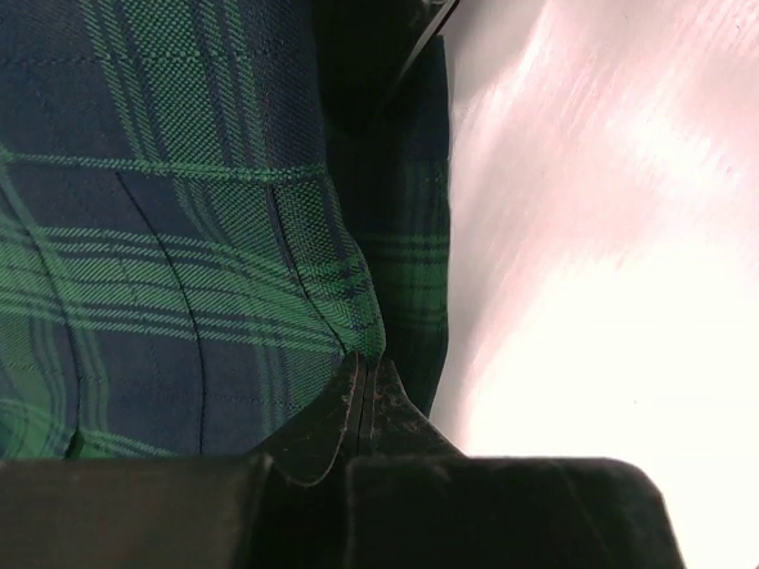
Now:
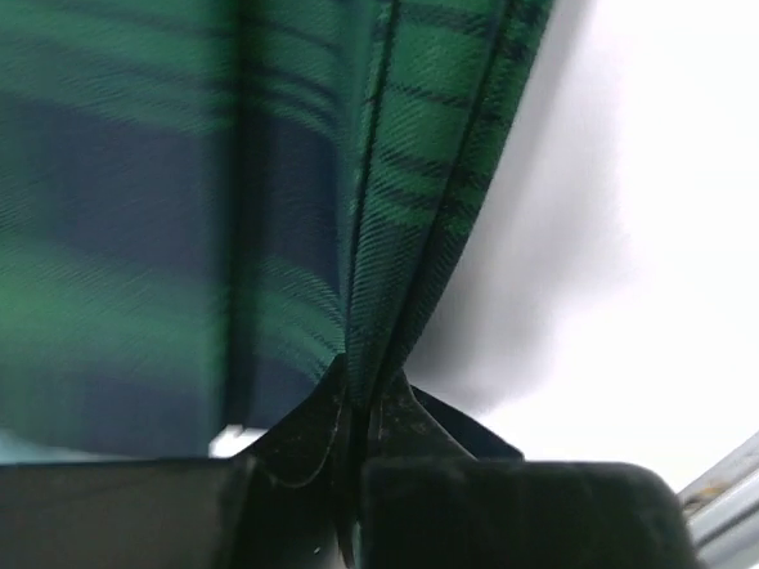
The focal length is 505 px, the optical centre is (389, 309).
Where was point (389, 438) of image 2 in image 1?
on the gripper
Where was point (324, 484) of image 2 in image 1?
on the gripper
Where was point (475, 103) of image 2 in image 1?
moved
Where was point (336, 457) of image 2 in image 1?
on the gripper
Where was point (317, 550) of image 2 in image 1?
on the gripper
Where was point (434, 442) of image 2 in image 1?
on the gripper
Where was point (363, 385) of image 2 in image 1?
on the gripper
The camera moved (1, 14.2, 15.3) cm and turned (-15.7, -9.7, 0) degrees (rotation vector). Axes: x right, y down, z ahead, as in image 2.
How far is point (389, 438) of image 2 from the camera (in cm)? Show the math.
Match in image 1: it moves with the camera, so can't triangulate
Depth by eye ≈ 8.6 cm
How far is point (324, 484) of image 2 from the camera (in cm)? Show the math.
Match in image 1: it moves with the camera, so can't triangulate
Depth by eye ≈ 6.9 cm
